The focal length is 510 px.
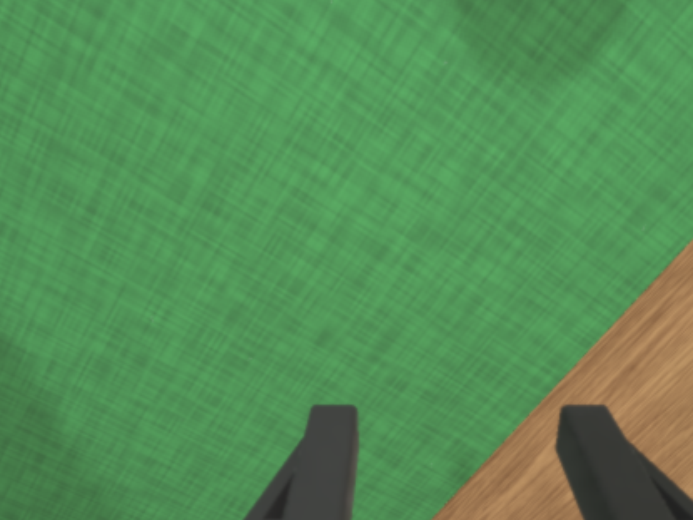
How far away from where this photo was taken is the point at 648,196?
0.746 ft

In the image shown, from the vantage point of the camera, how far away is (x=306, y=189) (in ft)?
0.79

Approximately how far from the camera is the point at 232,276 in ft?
0.85

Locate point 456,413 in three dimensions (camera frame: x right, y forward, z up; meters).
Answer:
(0.063, 0.280, -0.087)

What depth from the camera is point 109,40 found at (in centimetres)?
22.2

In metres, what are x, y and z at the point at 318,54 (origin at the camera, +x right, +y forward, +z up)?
(-0.011, 0.217, 0.087)

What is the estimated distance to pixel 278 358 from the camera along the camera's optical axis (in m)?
0.27

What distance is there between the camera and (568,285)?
0.25 meters

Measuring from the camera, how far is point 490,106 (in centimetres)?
21.9

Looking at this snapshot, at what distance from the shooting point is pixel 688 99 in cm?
21.1

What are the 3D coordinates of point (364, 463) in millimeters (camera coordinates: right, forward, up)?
(12, 297, -120)

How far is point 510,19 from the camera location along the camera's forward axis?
206 millimetres
